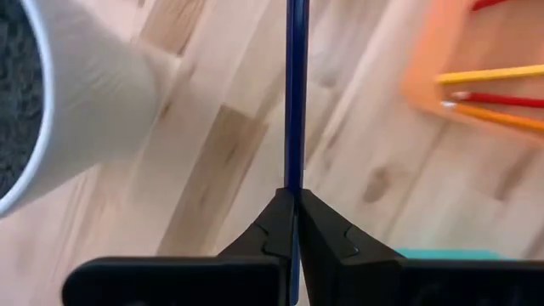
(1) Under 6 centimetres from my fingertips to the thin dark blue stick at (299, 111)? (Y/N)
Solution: Y
